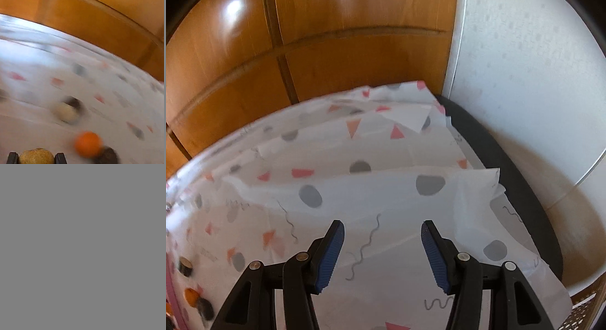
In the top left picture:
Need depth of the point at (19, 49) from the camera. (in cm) 31.9 cm
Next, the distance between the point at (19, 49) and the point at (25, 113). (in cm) 15.4 cm
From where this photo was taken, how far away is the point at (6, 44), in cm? 30.3 cm
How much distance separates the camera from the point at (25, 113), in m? 0.229 m
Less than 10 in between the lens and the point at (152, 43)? no
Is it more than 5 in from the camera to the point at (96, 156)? yes
